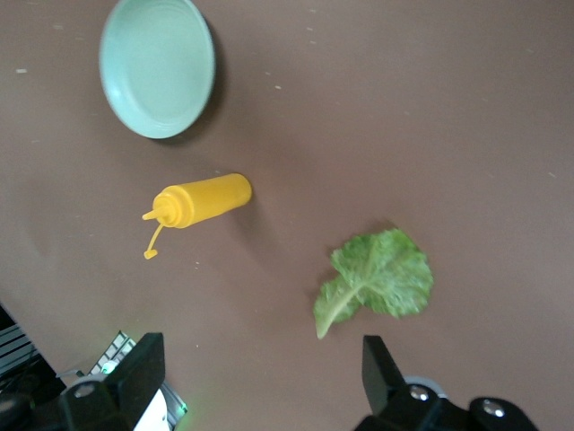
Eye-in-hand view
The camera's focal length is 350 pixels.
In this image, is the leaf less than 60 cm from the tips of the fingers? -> yep
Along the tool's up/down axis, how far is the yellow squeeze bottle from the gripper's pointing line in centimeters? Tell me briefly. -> Around 4.8 cm up, I think.
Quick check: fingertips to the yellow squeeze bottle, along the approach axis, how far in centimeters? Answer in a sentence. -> I'd say 20.1 cm.
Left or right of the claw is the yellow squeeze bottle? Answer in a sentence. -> For the yellow squeeze bottle, it's left.
